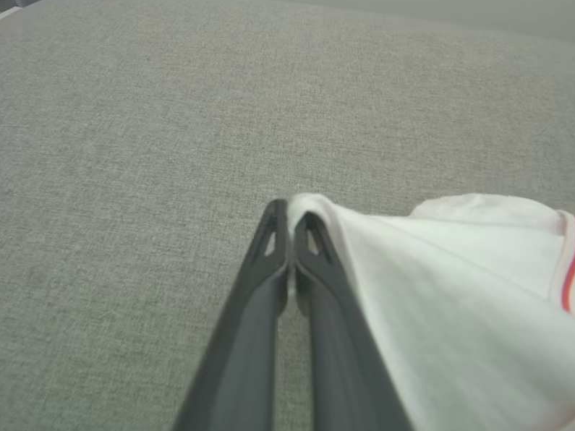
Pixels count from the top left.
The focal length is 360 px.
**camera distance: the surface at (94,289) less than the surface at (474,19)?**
yes

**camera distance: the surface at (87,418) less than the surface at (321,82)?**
yes

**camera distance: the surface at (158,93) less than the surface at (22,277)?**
no

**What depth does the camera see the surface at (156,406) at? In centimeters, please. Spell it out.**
twelve centimetres

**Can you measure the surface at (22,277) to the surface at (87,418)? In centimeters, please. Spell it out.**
six centimetres

